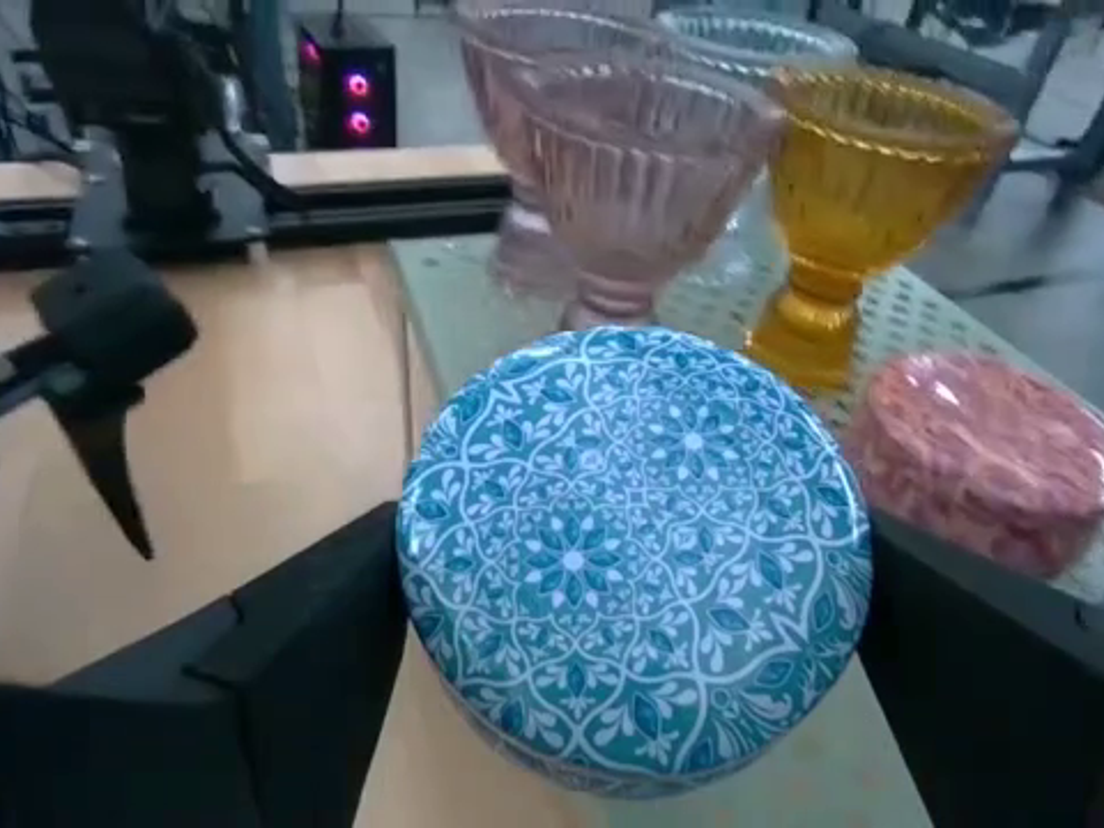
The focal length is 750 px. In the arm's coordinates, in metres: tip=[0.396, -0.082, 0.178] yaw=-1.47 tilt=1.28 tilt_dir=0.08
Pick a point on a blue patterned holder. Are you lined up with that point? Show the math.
Blue patterned holder: at (633, 541)
Where the gripper would land, going straight down: (636, 538)
Error right in the image: about -0.003 m
Error up in the image: about -0.014 m
Image right, in the arm's axes = (cos(yaw), sin(yaw)) = (cos(-1.47), sin(-1.47)) = (0.101, -0.995)
Image up, in the arm's axes = (-sin(yaw), cos(yaw)) = (0.995, 0.101)
Move = error right * image right + error up * image up = -0.003 * (0.101, -0.995) + (-0.014) * (0.995, 0.101) = (-0.014, 0.002) m
Target = tip + move = (0.396, -0.082) + (-0.014, 0.002) = (0.382, -0.080) m
Distance to move = sqrt((-0.014)^2 + 0.002^2) = 0.014 m
Lined up (within 0.02 m)? 0.014 < 0.02, so yes
